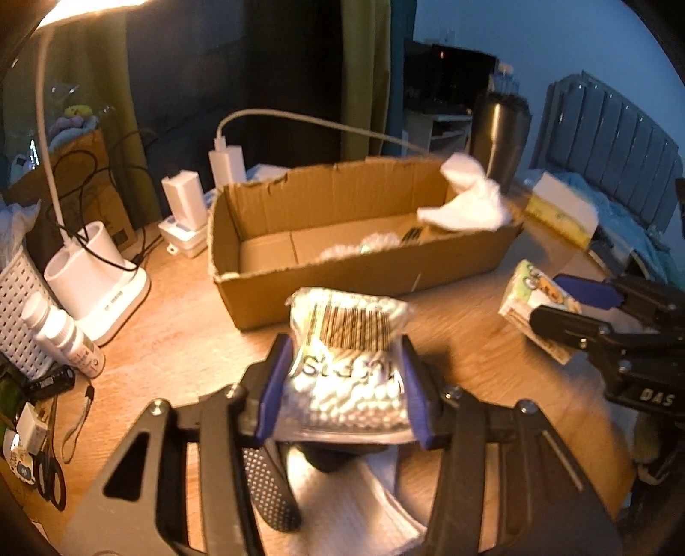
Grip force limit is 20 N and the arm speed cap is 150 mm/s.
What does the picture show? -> Robot grippers working at a cluttered wooden table with an open cardboard box on it.
Say the depth of the wooden table seen at (180, 300). -> around 21.2 cm
The open cardboard box seen at (343, 274) and the wooden table seen at (180, 300): distance? -> around 15.9 cm
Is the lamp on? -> Yes, it's lit.
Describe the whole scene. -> A gripper holds a clear bag of cotton swabs over a wooden table, in front of an open cardboard box. A second gripper on the right is next to a small colorful packet. A lit lamp, chargers, small white bottles and scissors are on the left, with a dark tumbler and a chair behind.
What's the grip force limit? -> 20 N
Which sits further from the lens, point (326, 403) or the open cardboard box seen at (343, 274)? -> the open cardboard box seen at (343, 274)
